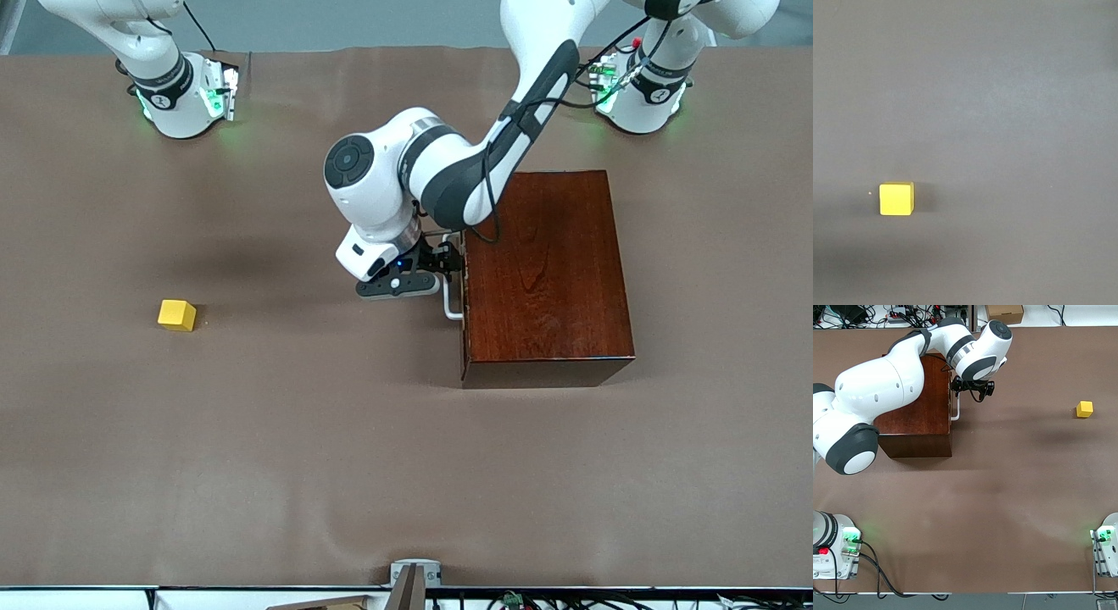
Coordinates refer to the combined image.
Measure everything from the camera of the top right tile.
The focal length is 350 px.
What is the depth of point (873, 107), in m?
0.573
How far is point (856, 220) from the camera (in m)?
0.610
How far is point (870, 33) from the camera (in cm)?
55.1
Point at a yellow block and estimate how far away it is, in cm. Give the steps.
Position in the image: (897, 199)
Opposite edges: (879, 198), (914, 198)
Size in pixels = 914 - 879 = 35 px
Physical size ~ 5.5 cm
Depth = focal length * physical size / size in pixels = 350 * 5.5 / 35 = 55.0 cm
